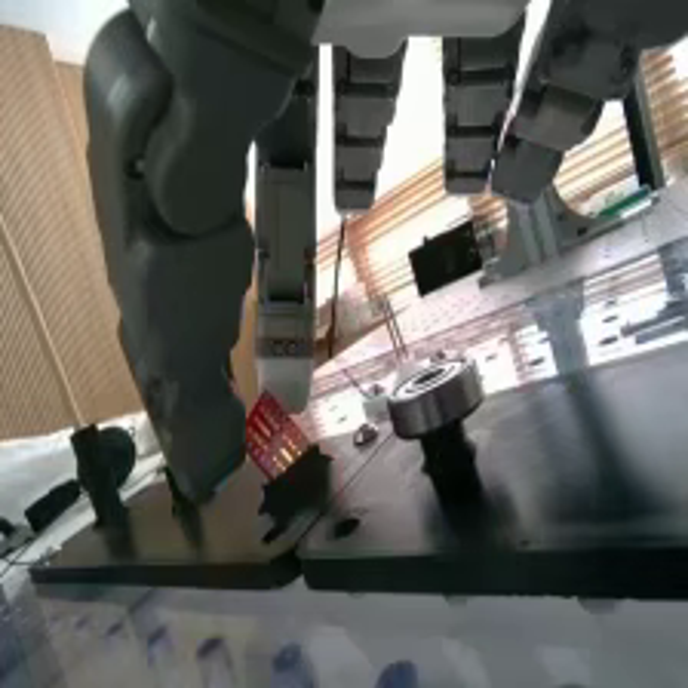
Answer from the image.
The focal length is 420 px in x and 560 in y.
(1) Do you see a black post anywhere?
Solution: yes
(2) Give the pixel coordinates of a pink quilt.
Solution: no pink quilt in this image
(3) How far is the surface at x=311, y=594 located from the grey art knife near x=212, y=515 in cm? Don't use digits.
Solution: no grey art knife in view
(4) Which is further into the scene, the surface at x=102, y=320 or the dark plates near x=523, y=462?
Solution: the surface at x=102, y=320
